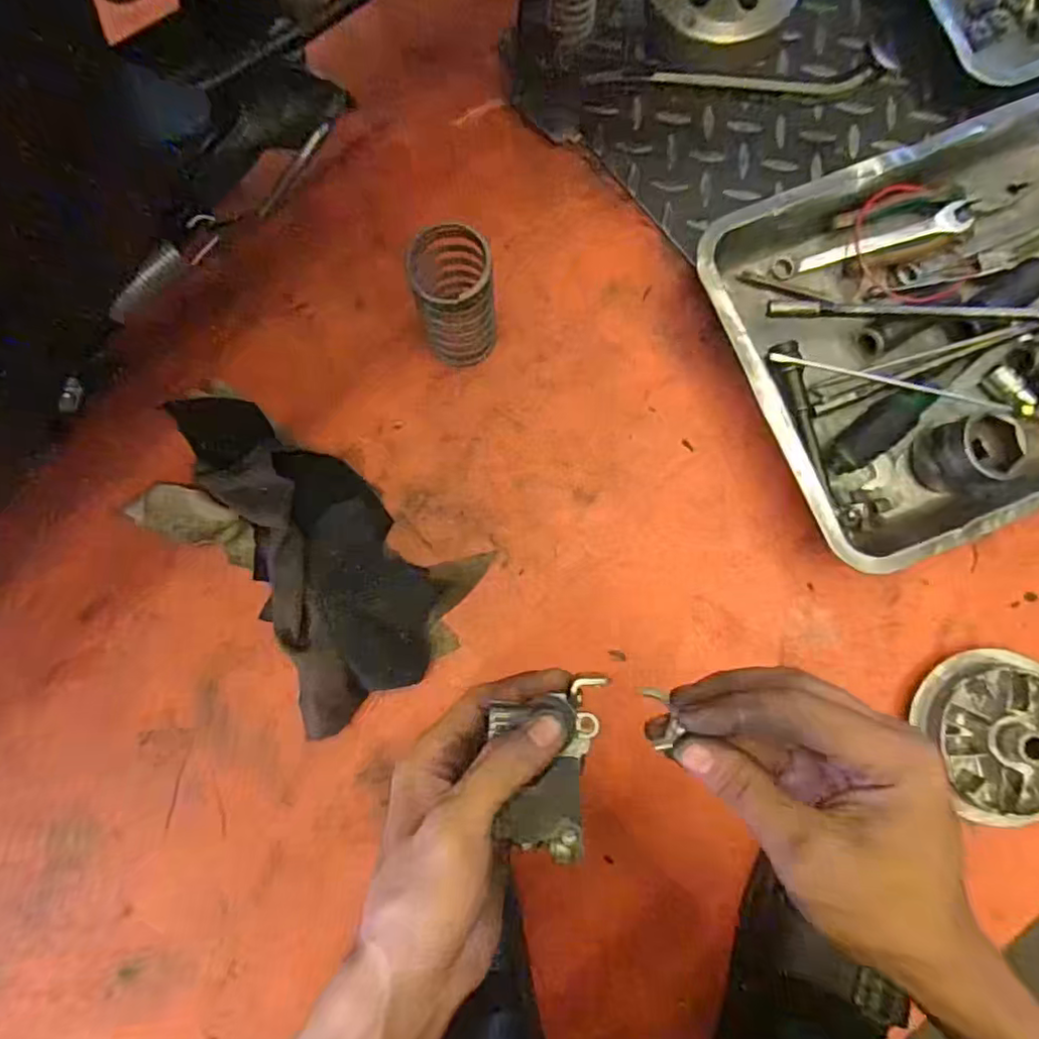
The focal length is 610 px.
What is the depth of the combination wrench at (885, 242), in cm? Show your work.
Edges: (777, 276), (973, 212)
True span parallel to the image plane ≈ 16.4 cm
Span in the image = sqrt((973 - 777)^2 + (276 - 212)^2) = 206 px
Depth = focal length * true span / span in the image = 610 * 16.4 / 206 = 48.6 cm
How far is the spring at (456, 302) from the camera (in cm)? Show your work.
Edges: (445, 223), (458, 366)
True span parallel to the image plane ≈ 10.5 cm
Span in the image = sqrt((458 - 445)^2 + (366 - 223)^2) = 144 px
Depth = focal length * true span / span in the image = 610 * 10.5 / 144 = 44.5 cm
